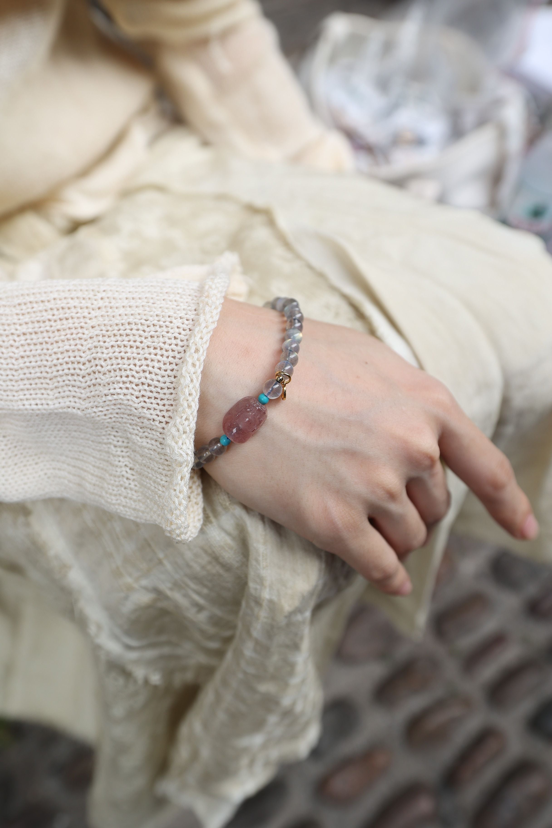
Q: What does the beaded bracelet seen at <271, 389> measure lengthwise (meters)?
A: ~0.060 meters
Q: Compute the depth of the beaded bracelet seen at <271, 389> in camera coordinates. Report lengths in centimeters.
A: ~26.0 centimeters
